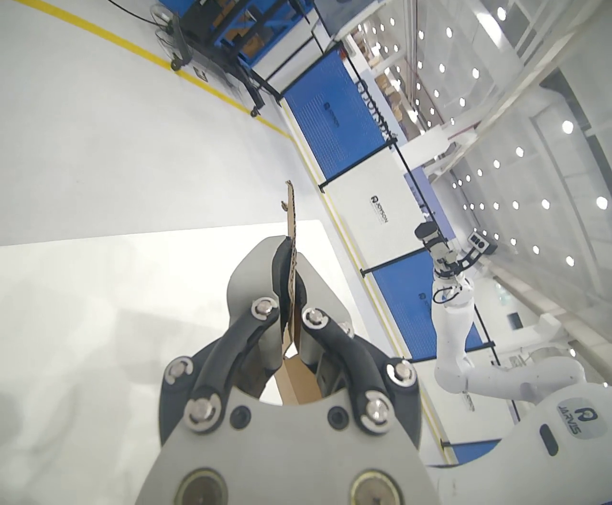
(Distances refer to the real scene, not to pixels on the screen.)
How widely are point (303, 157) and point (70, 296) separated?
3574 millimetres

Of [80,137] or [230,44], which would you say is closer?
[80,137]

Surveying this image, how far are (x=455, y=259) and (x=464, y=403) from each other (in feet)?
11.953

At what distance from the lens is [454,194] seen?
19.804 feet

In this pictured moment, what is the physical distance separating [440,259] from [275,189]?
182.1cm

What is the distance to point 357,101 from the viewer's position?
2974 millimetres

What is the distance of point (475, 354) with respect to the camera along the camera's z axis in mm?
2916

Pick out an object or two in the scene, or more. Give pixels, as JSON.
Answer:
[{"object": "carton", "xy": [291, 215]}]

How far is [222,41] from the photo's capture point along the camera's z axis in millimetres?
2050

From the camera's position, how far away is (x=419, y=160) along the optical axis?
448.9 centimetres

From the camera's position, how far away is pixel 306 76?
3222 millimetres

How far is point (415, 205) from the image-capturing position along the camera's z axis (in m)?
2.906

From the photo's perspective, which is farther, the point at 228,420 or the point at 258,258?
the point at 258,258

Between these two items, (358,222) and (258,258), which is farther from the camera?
(358,222)

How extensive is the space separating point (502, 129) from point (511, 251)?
296.6 centimetres

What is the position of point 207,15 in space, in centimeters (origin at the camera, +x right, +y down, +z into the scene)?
(-64.8, -184.5, 161.4)

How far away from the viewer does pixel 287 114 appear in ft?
11.408

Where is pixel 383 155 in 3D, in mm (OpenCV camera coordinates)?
(1205, -1338, 2979)
